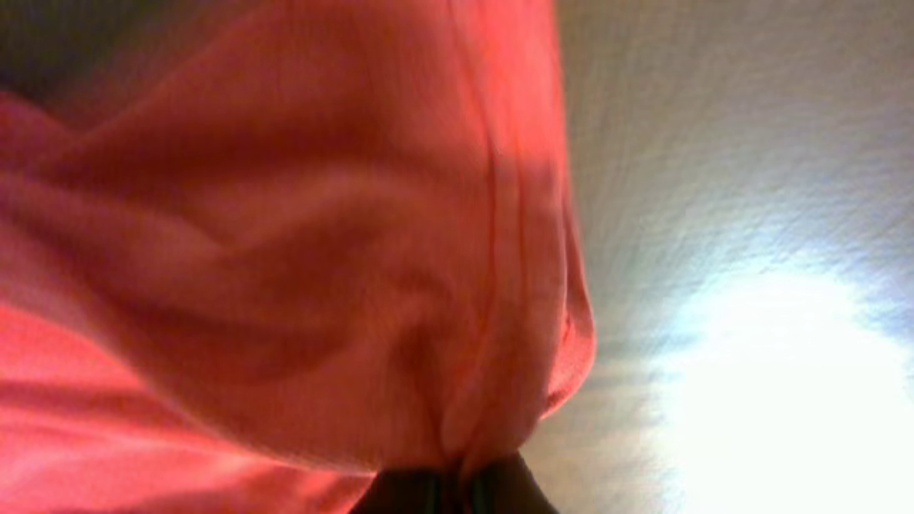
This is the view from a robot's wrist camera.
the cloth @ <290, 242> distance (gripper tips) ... 5.9 centimeters
